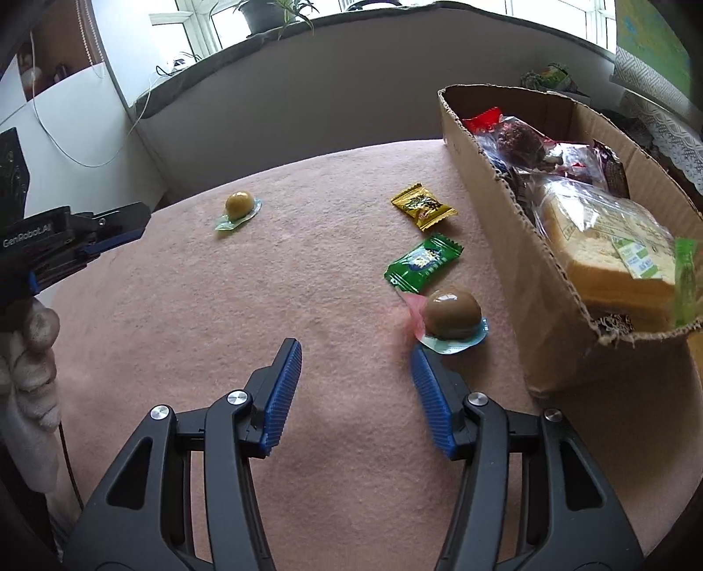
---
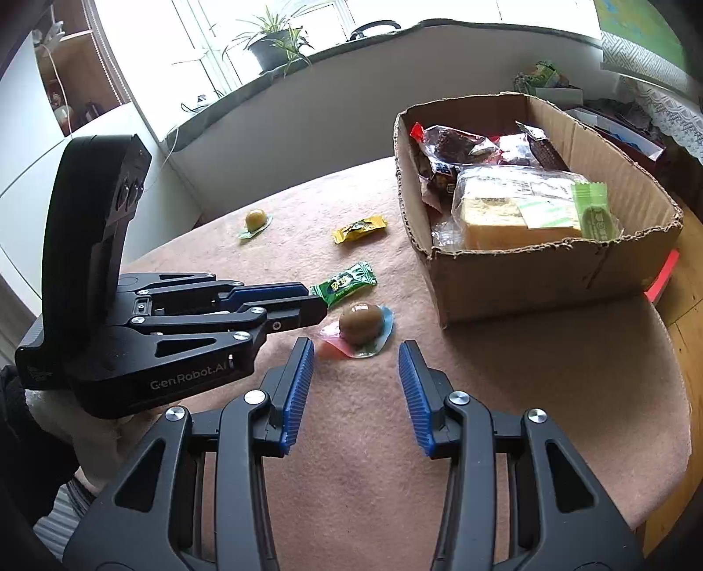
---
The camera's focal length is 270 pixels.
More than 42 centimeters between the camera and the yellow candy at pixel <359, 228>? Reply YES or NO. NO
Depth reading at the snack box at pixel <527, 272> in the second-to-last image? ~8.9 centimeters
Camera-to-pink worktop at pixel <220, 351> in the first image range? ~14.4 centimeters
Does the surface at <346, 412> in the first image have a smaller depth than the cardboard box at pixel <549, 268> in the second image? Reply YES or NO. NO
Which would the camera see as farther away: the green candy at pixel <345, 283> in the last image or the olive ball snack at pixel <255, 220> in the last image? The olive ball snack
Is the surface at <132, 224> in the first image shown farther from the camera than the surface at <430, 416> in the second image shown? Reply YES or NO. YES
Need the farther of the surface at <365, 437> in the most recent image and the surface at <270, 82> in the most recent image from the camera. The surface at <270, 82> in the most recent image
